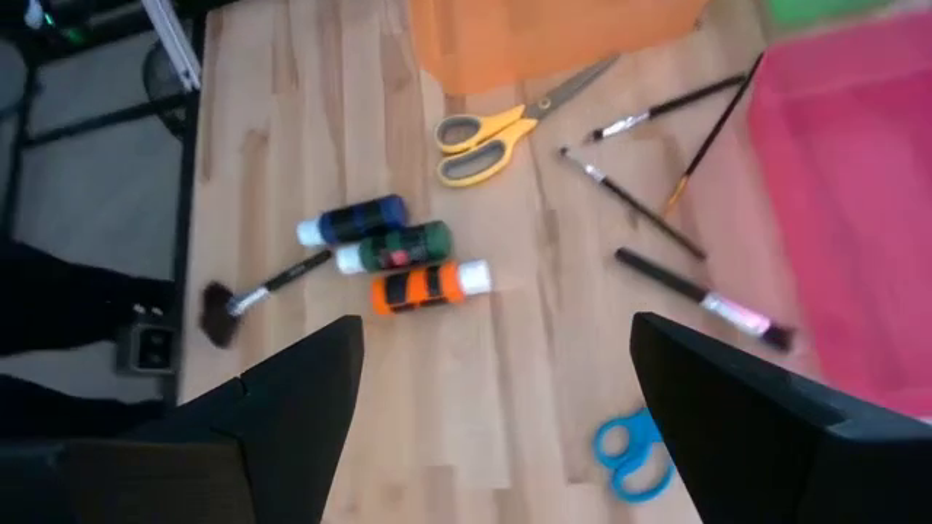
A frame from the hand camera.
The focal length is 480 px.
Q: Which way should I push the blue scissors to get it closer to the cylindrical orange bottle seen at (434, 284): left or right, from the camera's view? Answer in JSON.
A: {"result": "left"}
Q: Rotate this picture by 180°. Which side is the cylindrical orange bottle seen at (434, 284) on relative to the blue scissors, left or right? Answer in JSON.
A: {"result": "right"}
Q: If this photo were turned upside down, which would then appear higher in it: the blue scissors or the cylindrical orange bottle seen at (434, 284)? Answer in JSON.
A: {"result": "the blue scissors"}
